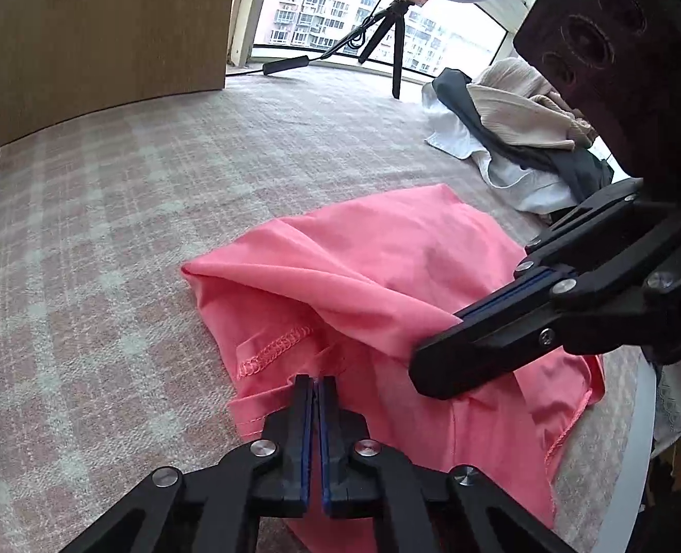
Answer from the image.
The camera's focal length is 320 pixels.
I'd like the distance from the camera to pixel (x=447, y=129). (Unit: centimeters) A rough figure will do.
About 39 cm.
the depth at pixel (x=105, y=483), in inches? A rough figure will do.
Its depth is about 3 in.
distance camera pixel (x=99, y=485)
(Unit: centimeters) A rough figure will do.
About 7 cm.
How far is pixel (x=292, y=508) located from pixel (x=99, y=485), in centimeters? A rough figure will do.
That's roughly 9 cm.
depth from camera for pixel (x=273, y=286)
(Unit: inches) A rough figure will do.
It's 4 in away.
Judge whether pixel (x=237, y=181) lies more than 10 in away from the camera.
No
